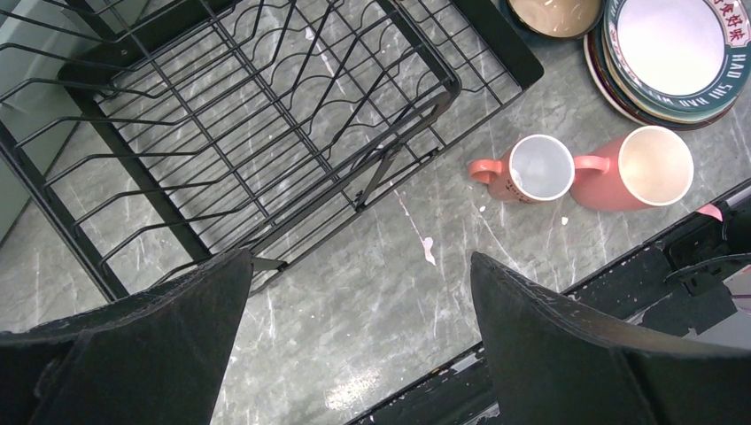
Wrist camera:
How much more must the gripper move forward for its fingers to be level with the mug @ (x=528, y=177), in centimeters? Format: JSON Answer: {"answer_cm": 24.1}
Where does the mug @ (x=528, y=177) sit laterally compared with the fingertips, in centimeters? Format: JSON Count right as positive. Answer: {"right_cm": 18.6}
